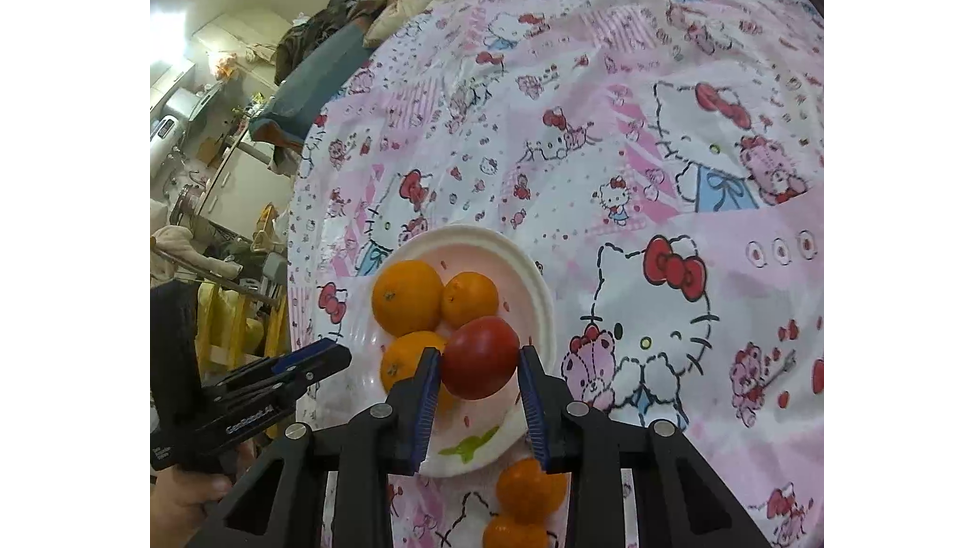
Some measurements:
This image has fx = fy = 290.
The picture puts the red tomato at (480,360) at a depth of 11 cm.
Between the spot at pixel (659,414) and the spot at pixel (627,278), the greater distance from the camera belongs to the spot at pixel (627,278).
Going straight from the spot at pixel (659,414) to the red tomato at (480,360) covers 11 cm.
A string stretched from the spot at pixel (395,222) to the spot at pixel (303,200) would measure 22 cm.
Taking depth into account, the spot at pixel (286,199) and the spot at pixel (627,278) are 268 cm apart.
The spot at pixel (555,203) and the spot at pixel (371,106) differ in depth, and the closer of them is the spot at pixel (555,203).
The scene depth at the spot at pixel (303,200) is 39 cm.
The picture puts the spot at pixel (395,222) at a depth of 30 cm.
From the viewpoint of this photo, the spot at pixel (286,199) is 203 cm away.
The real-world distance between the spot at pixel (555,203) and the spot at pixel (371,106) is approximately 37 cm.
